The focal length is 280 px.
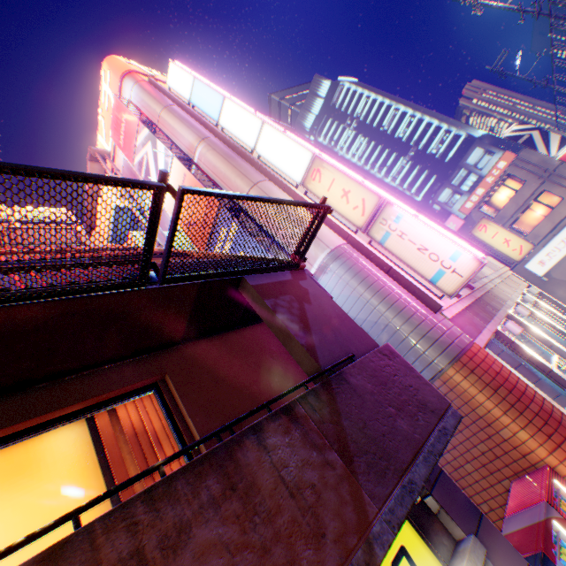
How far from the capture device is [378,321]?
803 cm

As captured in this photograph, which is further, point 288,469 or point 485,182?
point 485,182

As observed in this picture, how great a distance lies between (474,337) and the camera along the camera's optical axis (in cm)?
781

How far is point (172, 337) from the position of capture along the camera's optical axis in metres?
4.05

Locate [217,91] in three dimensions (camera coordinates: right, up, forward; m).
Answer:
(-3.35, 9.88, 14.60)

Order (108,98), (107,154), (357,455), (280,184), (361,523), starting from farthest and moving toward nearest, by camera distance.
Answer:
(108,98), (107,154), (280,184), (357,455), (361,523)

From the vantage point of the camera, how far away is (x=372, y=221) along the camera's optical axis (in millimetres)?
9602

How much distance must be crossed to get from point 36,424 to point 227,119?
49.2 feet

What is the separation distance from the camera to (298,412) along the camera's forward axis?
2574 millimetres

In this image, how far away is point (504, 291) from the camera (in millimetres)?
13461

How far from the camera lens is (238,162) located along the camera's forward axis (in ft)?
40.2

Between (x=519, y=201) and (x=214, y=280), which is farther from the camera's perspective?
(x=519, y=201)

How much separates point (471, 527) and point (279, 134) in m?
12.9

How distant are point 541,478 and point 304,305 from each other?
6024mm

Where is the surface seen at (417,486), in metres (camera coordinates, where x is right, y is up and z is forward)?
(1.19, -1.81, 2.51)

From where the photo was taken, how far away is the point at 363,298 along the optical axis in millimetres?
8320

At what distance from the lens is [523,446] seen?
6066 millimetres

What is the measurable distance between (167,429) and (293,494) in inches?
87.2

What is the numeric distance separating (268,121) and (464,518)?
45.6 ft

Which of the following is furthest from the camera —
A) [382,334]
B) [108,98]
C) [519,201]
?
[519,201]

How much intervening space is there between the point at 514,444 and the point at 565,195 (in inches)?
1042

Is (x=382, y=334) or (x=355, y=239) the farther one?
(x=355, y=239)

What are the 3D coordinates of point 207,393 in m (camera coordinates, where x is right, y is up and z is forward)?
(-1.02, -1.48, 3.82)
